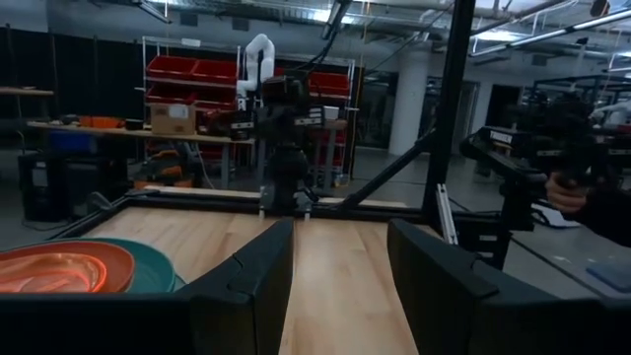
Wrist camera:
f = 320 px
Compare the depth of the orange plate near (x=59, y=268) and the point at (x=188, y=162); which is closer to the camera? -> the orange plate near (x=59, y=268)
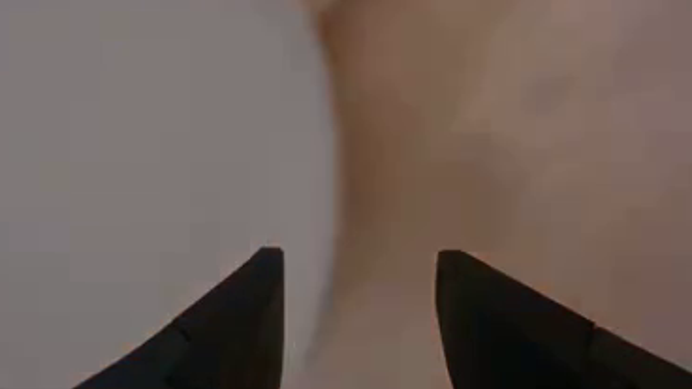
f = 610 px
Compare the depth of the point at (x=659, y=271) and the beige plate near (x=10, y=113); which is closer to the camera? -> the point at (x=659, y=271)
